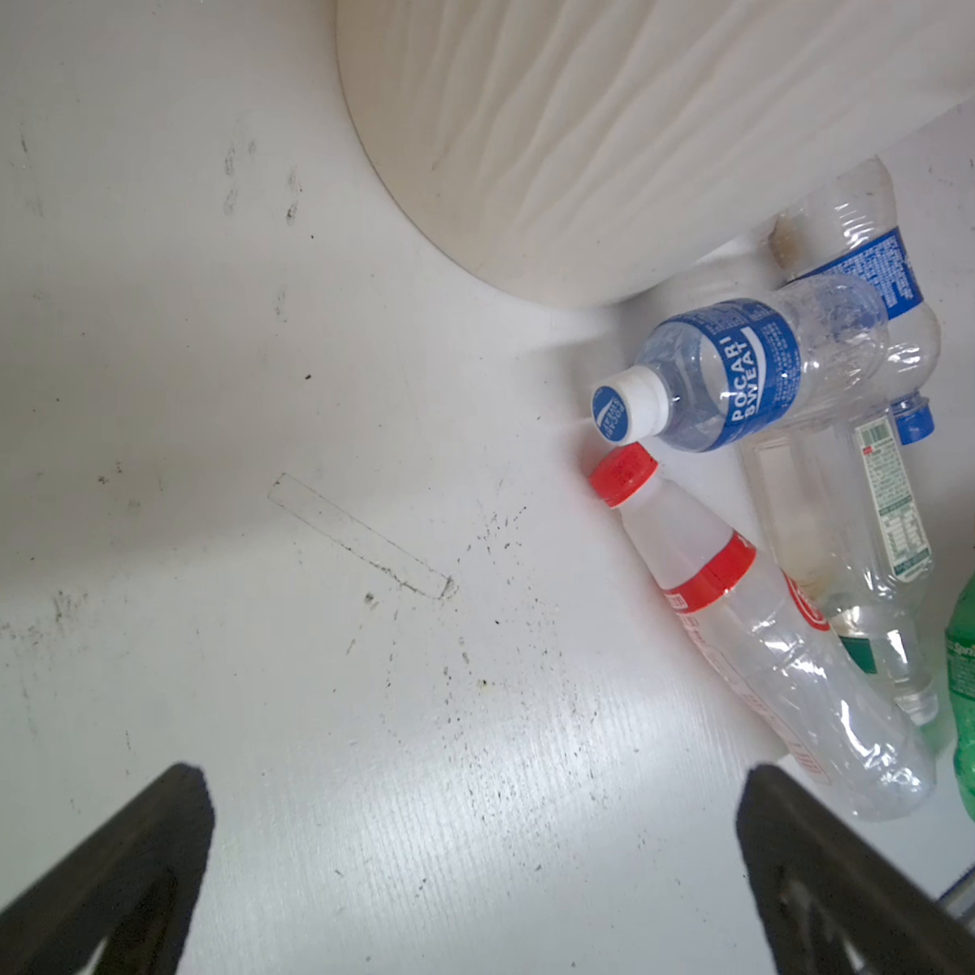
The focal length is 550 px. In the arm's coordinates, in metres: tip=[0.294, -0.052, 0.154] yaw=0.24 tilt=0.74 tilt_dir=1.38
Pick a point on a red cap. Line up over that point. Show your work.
Red cap: pixel (627, 469)
Where the gripper would land: (354, 682)
Offset right in the picture ≈ 0.116 m
Offset up in the picture ≈ 0.086 m
Picture right, in the arm's axes = (cos(yaw), sin(yaw)) = (cos(0.24), sin(0.24)) = (0.971, 0.238)
Picture up, in the arm's axes = (-sin(yaw), cos(yaw)) = (-0.238, 0.971)
Move = offset right * picture right + offset up * picture up = 0.116 * (0.971, 0.238) + 0.086 * (-0.238, 0.971) = (0.092, 0.111) m
New position = tip + move = (0.294, -0.052) + (0.092, 0.111) = (0.386, 0.059) m
Distance to move = sqrt(0.092^2 + 0.111^2) = 0.144 m
Lined up before moving (within 0.02 m)? 0.144 >= 0.02, so no
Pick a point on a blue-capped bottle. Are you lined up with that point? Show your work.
Blue-capped bottle: pixel (741, 363)
Where the gripper would land: (354, 682)
Offset right in the picture ≈ 0.150 m
Offset up in the picture ≈ 0.124 m
Picture right, in the arm's axes = (cos(yaw), sin(yaw)) = (cos(0.24), sin(0.24)) = (0.971, 0.238)
Picture up, in the arm's axes = (-sin(yaw), cos(yaw)) = (-0.238, 0.971)
Move = offset right * picture right + offset up * picture up = 0.150 * (0.971, 0.238) + 0.124 * (-0.238, 0.971) = (0.116, 0.156) m
New position = tip + move = (0.294, -0.052) + (0.116, 0.156) = (0.410, 0.104) m
Distance to move = sqrt(0.116^2 + 0.156^2) = 0.194 m
Lined up (within 0.02 m)? 0.194 >= 0.02, so no
